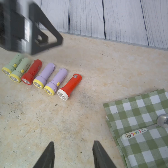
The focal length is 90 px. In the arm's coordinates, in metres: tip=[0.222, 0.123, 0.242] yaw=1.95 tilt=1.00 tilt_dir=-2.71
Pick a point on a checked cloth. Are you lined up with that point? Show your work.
Checked cloth: at (146, 104)
Spot straight below the gripper: (81, 147)
Offset right in the image ≈ 0.220 m
Offset up in the image ≈ 0.117 m
Image right, in the arm's axes = (cos(yaw), sin(yaw)) = (cos(1.95), sin(1.95)) = (-0.370, 0.929)
Image up, in the arm's axes = (-sin(yaw), cos(yaw)) = (-0.929, -0.370)
Move = offset right × image right + offset up × image up = 0.220 × (-0.370, 0.929) + 0.117 × (-0.929, -0.370) = (-0.190, 0.161) m
Goal = tip + move = (0.222, 0.123) + (-0.190, 0.161) = (0.032, 0.284) m
Length of the move = √((-0.190)² + 0.161²) = 0.249 m
Lined up (within 0.02 m)? 0.249 ≥ 0.02, so no
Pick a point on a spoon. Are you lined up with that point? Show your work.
Spoon: at (166, 120)
Spot straight below the gripper: (81, 147)
Offset right in the image ≈ 0.254 m
Offset up in the image ≈ 0.065 m
Image right, in the arm's axes = (cos(yaw), sin(yaw)) = (cos(1.95), sin(1.95)) = (-0.370, 0.929)
Image up, in the arm's axes = (-sin(yaw), cos(yaw)) = (-0.929, -0.370)
Move = offset right × image right + offset up × image up = 0.254 × (-0.370, 0.929) + 0.065 × (-0.929, -0.370) = (-0.154, 0.212) m
Goal = tip + move = (0.222, 0.123) + (-0.154, 0.212) = (0.068, 0.335) m
Length of the move = √((-0.154)² + 0.212²) = 0.262 m
Lined up (within 0.02 m)? 0.262 ≥ 0.02, so no
